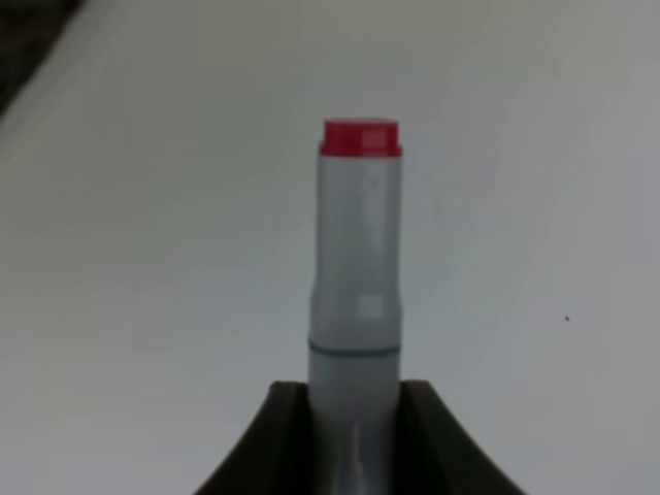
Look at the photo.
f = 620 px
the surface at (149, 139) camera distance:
0.234 m
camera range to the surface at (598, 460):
0.270 m
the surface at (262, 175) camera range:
0.236 m
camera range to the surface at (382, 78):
0.218 m
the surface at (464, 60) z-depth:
0.214 m
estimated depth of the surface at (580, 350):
0.251 m
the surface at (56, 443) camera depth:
0.295 m
